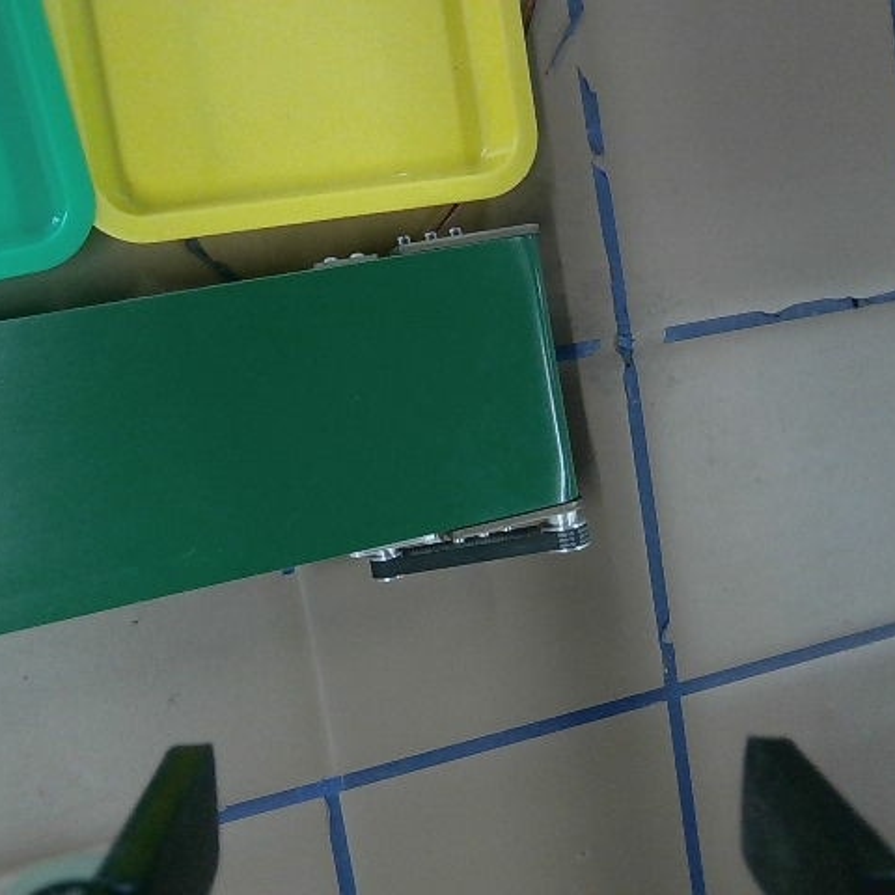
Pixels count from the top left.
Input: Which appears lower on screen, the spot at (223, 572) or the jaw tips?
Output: In the shot, the jaw tips appear lower than the spot at (223, 572).
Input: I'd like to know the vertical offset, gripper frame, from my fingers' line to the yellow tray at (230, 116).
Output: To bring the jaws onto the yellow tray at (230, 116) vertically in the wrist view, the gripper should travel 21.6 centimeters up.
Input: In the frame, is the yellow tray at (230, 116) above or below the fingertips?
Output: In the frame, the yellow tray at (230, 116) is above the fingertips.
